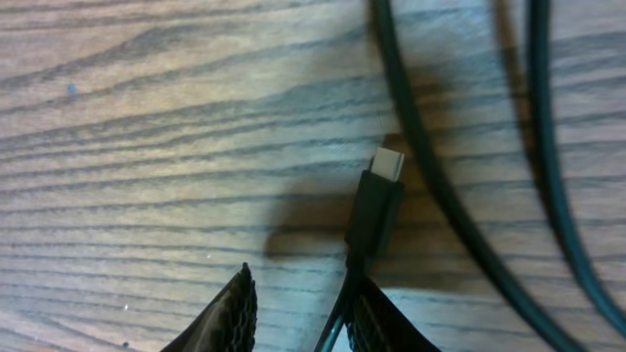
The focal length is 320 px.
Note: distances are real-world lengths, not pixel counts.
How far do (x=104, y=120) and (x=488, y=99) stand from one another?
12.4 cm

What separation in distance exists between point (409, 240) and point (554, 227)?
3.8cm

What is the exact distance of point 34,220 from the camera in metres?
0.133

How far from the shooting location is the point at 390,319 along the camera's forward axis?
67 millimetres

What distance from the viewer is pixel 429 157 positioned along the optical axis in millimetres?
90

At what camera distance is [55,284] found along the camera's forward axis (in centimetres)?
13.9

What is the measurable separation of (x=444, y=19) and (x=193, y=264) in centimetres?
11.4

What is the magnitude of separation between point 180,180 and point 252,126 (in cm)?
3.4

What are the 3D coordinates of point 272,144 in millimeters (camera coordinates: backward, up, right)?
(-100, 9, -12)

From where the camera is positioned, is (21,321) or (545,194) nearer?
(545,194)

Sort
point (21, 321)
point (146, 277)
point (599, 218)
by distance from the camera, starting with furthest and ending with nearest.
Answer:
point (21, 321)
point (146, 277)
point (599, 218)

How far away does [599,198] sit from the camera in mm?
82

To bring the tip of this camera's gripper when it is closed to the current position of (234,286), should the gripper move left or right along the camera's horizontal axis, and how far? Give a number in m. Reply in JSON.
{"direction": "left", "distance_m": 0.019}

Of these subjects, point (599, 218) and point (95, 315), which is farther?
point (95, 315)

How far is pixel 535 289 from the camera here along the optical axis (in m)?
0.091

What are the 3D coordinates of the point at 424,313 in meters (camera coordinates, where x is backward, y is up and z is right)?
(-0.101, -0.044, 0.036)

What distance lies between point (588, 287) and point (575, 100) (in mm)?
51

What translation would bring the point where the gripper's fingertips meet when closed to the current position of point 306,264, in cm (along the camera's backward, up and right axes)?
(-1.2, 0.5, -0.1)

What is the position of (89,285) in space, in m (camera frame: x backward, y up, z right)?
(-0.134, -0.047, -0.094)

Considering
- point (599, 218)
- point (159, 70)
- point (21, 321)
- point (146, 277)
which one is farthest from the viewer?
point (21, 321)

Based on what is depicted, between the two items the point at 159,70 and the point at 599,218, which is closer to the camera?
the point at 599,218

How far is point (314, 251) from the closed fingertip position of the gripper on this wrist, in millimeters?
14

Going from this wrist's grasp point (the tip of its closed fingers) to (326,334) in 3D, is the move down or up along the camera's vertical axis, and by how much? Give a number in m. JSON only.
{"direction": "down", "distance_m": 0.020}

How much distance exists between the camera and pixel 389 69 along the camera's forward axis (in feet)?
0.285

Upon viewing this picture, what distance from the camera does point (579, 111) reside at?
0.079 m

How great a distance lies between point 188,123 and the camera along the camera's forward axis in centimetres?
10.5

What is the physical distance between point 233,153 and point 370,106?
0.046 metres
